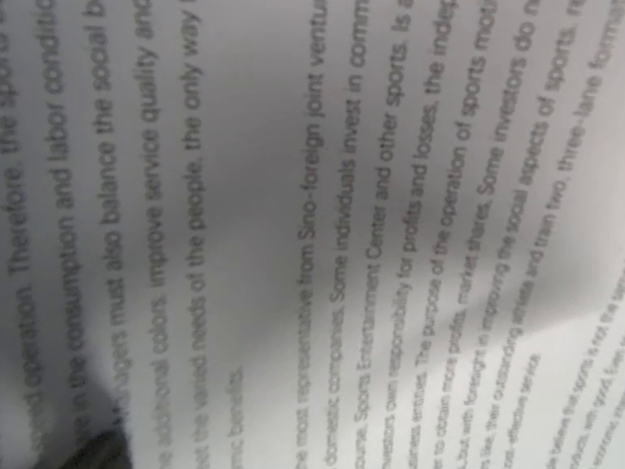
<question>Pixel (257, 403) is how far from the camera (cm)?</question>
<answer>11.4</answer>
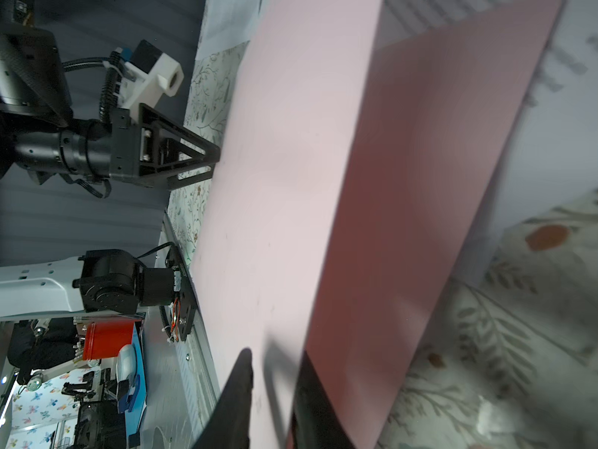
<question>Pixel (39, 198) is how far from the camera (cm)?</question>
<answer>51.0</answer>
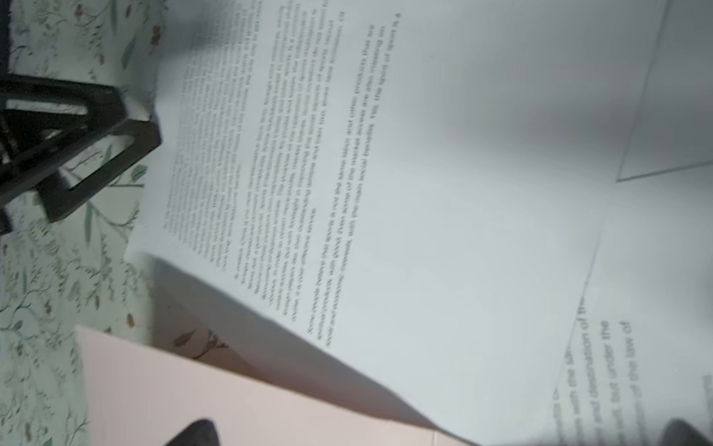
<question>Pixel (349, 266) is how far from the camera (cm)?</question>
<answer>20.4</answer>
